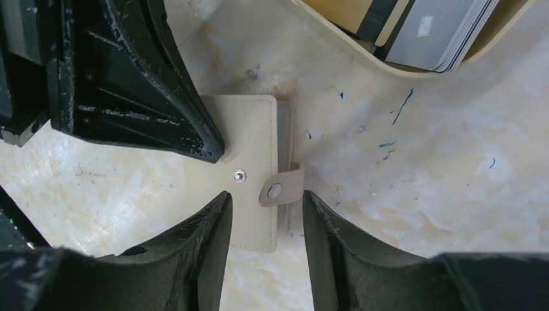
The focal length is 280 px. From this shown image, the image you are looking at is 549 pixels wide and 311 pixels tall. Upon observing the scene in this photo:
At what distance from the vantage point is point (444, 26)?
126 mm

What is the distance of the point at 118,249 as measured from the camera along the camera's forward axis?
0.844ft

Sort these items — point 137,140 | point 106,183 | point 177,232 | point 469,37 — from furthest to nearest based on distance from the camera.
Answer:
1. point 106,183
2. point 137,140
3. point 469,37
4. point 177,232

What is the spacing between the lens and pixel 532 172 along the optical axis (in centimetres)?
17.2

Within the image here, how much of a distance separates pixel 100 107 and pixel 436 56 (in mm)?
160

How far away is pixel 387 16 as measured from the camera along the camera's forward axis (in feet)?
0.502

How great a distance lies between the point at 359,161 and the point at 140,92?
141 millimetres

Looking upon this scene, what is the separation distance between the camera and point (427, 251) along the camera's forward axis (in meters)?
0.197

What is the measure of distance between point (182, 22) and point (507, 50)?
0.676 ft

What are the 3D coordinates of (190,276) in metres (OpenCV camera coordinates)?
(-0.021, 0.030, 0.070)

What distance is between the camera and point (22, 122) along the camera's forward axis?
123 millimetres

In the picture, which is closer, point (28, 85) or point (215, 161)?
point (28, 85)

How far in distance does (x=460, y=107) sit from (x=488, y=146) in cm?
3.0

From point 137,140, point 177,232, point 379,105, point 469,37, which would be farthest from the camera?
point 379,105

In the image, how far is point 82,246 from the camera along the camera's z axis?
266 mm

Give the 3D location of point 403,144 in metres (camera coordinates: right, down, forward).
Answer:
(0.085, -0.009, 0.184)

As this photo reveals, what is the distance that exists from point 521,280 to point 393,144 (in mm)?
164

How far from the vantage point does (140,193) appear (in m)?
0.237

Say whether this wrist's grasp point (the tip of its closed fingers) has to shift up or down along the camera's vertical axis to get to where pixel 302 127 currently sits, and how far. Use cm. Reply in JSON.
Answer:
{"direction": "up", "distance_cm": 4.2}

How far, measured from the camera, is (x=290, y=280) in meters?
0.226

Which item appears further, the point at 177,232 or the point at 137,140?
the point at 137,140

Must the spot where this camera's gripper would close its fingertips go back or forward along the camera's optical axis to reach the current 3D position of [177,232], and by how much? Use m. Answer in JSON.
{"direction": "back", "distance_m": 0.060}

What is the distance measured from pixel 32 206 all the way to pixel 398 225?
0.330 meters

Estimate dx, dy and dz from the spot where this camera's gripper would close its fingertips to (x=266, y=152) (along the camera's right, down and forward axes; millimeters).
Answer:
(-1, -24, 27)

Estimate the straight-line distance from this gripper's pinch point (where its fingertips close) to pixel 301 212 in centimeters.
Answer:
6.9

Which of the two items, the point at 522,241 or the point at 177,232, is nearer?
the point at 177,232

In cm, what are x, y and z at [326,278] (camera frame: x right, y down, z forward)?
(1.5, 3.6, 8.3)
